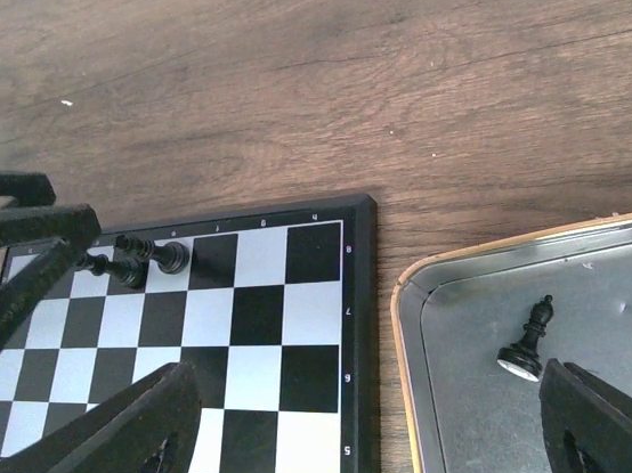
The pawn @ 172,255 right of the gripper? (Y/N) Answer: N
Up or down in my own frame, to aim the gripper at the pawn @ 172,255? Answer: down
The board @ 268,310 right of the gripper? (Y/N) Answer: N
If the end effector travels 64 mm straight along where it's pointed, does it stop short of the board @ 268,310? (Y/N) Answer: Y
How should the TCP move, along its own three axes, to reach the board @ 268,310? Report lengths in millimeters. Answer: left: 52 mm, down: 67 mm, forward: 123 mm
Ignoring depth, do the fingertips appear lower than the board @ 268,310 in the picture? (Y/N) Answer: Y
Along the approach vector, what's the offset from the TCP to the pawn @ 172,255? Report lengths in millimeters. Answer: 151 mm
